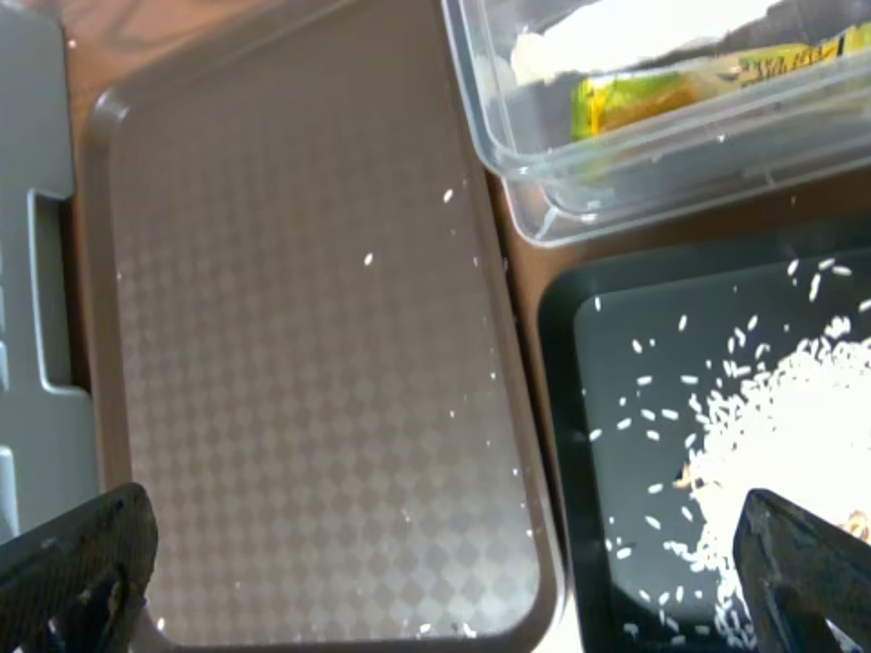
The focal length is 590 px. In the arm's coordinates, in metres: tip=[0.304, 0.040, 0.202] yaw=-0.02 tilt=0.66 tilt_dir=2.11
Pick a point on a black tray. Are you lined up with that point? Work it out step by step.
Black tray: at (715, 282)
Spot straight below the gripper: (605, 444)
Gap right in the image ≈ 0.052 m
Gap up in the image ≈ 0.076 m
Image right, in the arm's axes = (cos(yaw), sin(yaw)) = (cos(-0.02), sin(-0.02)) = (1.000, -0.020)
Image up, in the arm's axes = (-sin(yaw), cos(yaw)) = (0.020, 1.000)
Move = gap right × image right + gap up × image up = 0.052 × (1.000, -0.020) + 0.076 × (0.020, 1.000) = (0.054, 0.075) m
New position = tip + move = (0.304, 0.040) + (0.054, 0.075) = (0.358, 0.115) m
Length of the move = √(0.054² + 0.075²) = 0.092 m
Lined up (within 0.02 m)? 0.092 ≥ 0.02, so no
